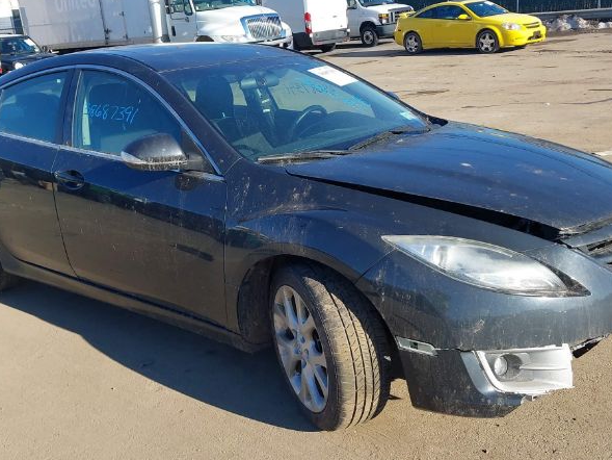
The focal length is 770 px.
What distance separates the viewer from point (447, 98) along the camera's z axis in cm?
1414

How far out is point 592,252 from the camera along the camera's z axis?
307 centimetres

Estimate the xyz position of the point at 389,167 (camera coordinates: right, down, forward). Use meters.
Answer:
(0.37, -0.28, 3.47)

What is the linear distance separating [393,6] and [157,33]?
11602 millimetres

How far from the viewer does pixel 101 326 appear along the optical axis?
15.8 ft

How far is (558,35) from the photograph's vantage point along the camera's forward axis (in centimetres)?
2793

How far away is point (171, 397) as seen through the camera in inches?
153

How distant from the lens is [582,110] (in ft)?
37.8

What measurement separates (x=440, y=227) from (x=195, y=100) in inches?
60.8

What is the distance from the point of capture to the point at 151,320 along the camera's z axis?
15.9 feet

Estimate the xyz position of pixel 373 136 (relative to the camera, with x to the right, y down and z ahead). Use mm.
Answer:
(351, -484, 4041)

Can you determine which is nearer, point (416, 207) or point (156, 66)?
point (416, 207)

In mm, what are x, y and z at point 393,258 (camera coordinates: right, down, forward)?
(337, 110, 2999)

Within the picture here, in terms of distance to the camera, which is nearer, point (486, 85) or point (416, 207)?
point (416, 207)

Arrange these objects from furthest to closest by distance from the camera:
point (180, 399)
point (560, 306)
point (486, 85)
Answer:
point (486, 85), point (180, 399), point (560, 306)

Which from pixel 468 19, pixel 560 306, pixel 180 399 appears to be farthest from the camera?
pixel 468 19

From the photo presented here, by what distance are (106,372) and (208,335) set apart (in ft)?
2.39

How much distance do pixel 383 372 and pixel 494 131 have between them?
1728 mm

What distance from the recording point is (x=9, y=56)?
22975 mm

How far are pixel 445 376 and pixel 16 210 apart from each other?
3.02m

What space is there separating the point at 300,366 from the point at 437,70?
17.2m

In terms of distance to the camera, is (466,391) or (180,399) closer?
(466,391)

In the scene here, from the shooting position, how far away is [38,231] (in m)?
4.63
